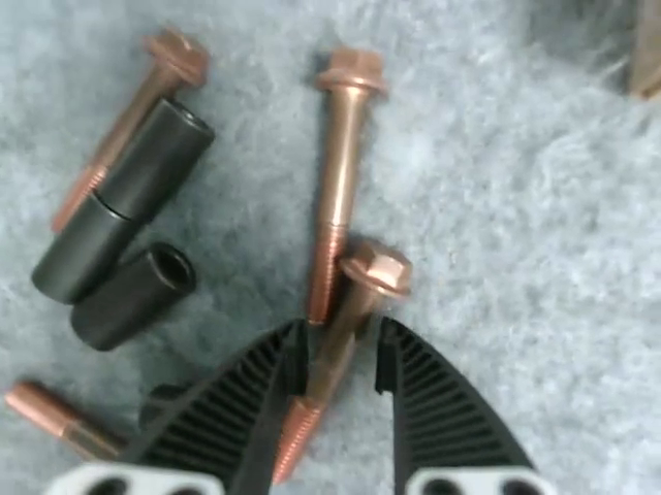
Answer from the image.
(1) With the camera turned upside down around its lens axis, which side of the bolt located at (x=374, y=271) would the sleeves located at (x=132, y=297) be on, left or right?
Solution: right
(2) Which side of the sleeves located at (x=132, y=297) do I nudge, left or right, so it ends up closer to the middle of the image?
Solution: left
